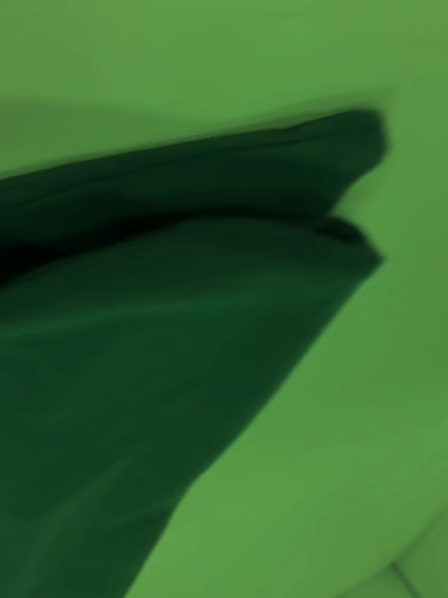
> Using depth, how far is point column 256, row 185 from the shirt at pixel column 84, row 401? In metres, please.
Around 0.104 metres.
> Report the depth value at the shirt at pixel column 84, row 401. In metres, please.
About 0.340 metres.
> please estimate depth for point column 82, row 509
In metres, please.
Close to 0.436 metres.
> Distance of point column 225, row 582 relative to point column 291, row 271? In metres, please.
0.519 metres
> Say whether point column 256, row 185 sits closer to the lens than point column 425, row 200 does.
Yes
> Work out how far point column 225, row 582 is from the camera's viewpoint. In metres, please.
It's 0.785 metres away.
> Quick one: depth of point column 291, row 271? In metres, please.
0.330 metres, roughly.
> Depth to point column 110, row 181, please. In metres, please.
The depth is 0.272 metres.
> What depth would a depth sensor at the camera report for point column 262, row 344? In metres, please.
Around 0.396 metres.
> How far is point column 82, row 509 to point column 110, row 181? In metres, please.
The distance is about 0.215 metres.
